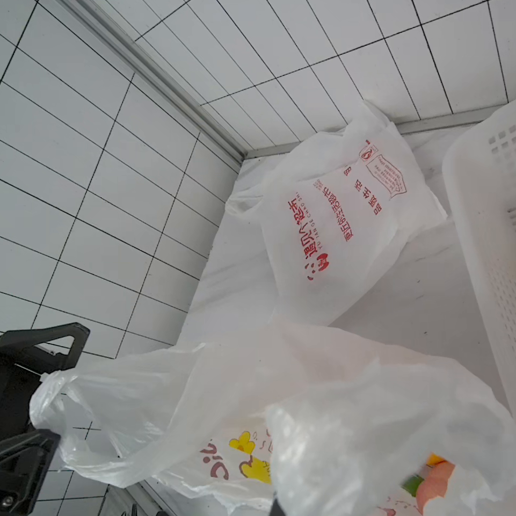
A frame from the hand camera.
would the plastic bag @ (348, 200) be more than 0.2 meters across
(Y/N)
Y
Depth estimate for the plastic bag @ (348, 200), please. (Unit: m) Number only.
0.597
